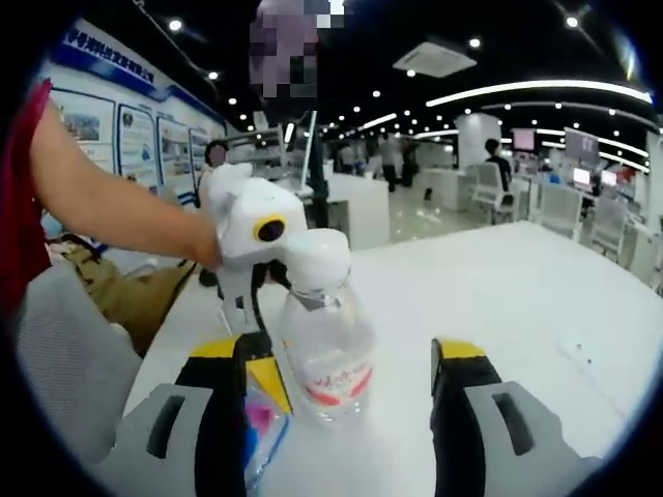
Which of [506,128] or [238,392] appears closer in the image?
[238,392]

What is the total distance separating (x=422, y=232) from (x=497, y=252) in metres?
2.544

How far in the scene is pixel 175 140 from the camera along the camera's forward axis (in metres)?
2.081

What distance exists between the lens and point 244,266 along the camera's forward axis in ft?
0.574

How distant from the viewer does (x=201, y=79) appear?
2.223 m

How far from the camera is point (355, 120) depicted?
4473 millimetres

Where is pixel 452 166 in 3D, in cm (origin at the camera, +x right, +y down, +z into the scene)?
(275.3, -186.1, 446.3)

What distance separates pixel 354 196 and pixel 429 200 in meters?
3.511

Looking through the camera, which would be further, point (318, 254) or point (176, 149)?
point (176, 149)

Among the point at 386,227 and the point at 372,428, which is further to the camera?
the point at 386,227

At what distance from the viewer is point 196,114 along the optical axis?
2.634 metres

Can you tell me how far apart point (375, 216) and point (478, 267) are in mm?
1583

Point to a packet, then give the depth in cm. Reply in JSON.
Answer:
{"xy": [259, 426], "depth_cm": 14.2}

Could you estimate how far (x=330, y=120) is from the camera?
441.2 cm

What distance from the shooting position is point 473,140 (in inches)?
156.48

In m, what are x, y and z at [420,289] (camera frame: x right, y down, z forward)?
(0.145, 0.078, 0.355)

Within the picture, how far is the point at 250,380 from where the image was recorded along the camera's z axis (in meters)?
0.129

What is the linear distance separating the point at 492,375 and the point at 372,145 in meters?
5.256
